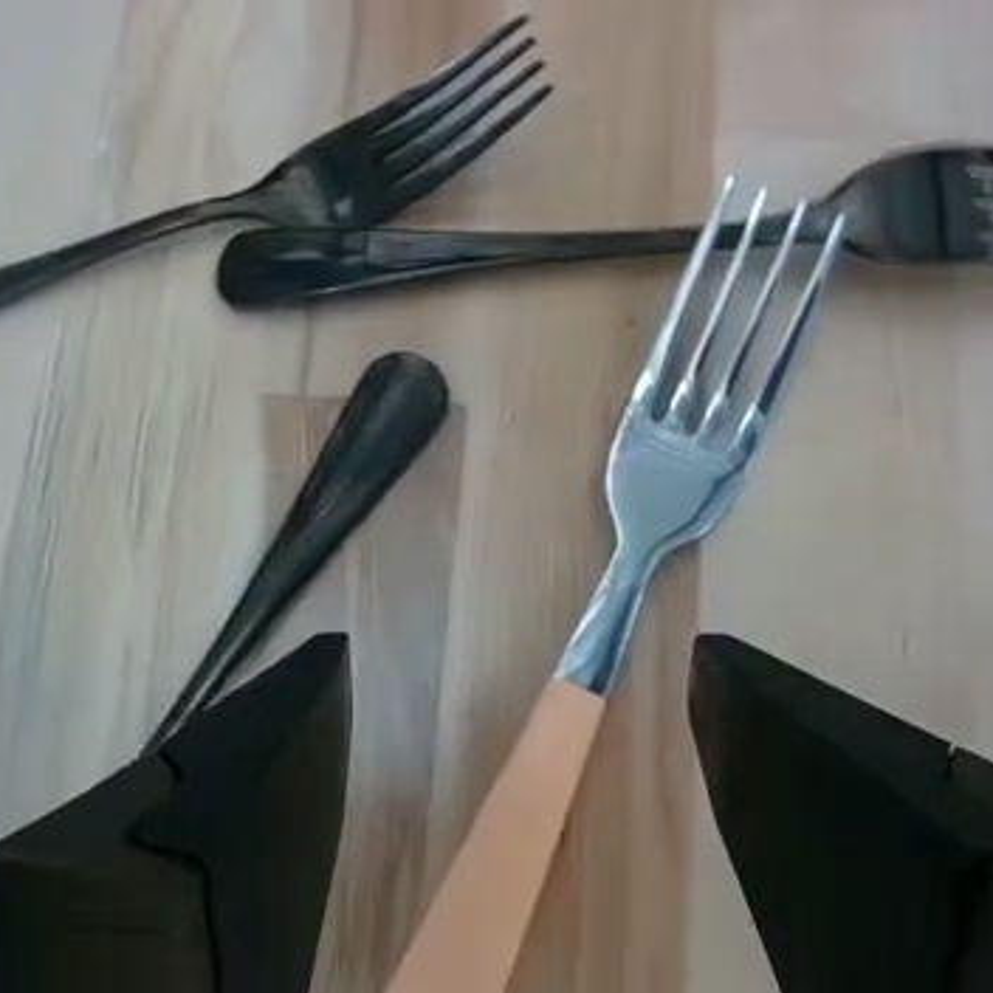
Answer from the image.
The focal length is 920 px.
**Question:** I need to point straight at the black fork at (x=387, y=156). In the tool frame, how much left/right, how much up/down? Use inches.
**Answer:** In the gripper's own frame, pointing the fingers straight at the black fork at (x=387, y=156) calls for a shift of 0.8 inches to the left and 2.4 inches up.

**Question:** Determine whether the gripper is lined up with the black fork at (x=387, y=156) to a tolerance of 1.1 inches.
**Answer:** no

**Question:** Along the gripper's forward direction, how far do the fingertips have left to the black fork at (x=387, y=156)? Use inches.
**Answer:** Close to 3.8 inches.

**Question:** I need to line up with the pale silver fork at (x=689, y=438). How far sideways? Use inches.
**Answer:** Close to 1.3 inches to the right.

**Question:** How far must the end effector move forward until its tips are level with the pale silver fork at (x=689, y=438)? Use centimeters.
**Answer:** The pale silver fork at (x=689, y=438) is 5.9 centimeters ahead.

